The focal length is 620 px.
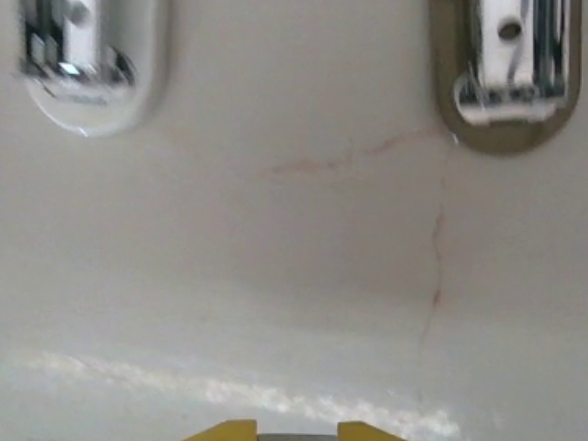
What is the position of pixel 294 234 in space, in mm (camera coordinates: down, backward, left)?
(3, -132, 0)

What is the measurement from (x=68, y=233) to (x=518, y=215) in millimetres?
97

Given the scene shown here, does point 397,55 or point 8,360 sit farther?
point 8,360

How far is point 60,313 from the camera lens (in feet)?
0.461

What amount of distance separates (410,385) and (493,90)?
66mm

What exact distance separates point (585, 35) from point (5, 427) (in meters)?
0.156

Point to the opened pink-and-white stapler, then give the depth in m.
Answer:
[88,7], 0.110 m

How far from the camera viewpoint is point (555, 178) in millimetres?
125

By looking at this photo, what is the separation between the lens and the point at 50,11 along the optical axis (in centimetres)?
11.0

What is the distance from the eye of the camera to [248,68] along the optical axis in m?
0.126

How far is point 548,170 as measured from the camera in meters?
0.124

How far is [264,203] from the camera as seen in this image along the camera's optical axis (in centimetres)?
13.1

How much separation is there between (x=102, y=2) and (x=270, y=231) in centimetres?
5.5

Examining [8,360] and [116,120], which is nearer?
[116,120]

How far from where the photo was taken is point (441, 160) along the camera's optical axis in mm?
126

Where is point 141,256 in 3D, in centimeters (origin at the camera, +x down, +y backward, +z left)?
(0.8, -13.6, 3.4)

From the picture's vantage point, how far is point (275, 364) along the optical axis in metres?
0.138
